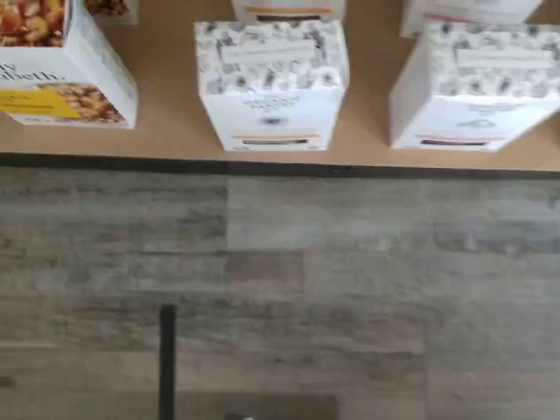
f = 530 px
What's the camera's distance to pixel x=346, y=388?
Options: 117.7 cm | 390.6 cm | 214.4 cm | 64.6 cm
64.6 cm
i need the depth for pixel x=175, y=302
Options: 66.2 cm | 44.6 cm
66.2 cm
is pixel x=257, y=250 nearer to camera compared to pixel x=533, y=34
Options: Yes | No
No
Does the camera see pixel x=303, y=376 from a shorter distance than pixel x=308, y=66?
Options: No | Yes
No
